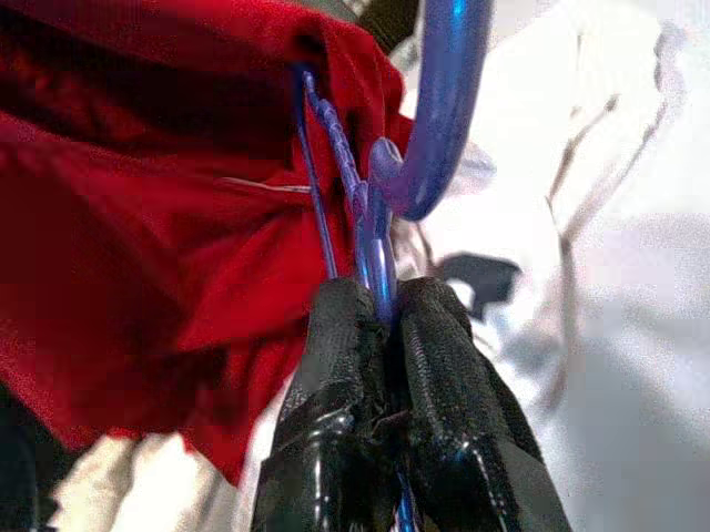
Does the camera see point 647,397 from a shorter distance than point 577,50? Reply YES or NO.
YES
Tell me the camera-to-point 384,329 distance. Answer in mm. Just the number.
80
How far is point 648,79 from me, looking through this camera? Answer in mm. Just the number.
242
